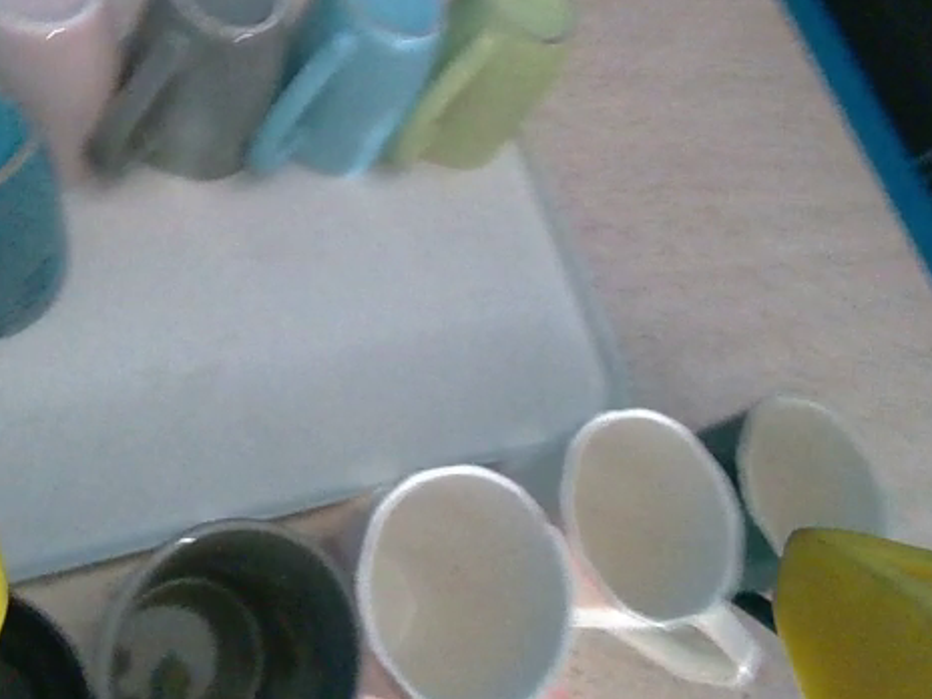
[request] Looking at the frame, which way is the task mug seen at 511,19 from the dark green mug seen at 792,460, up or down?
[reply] up
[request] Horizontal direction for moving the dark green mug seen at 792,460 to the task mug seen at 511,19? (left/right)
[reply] left
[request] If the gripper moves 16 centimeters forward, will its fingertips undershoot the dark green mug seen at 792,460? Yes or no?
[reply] Yes.
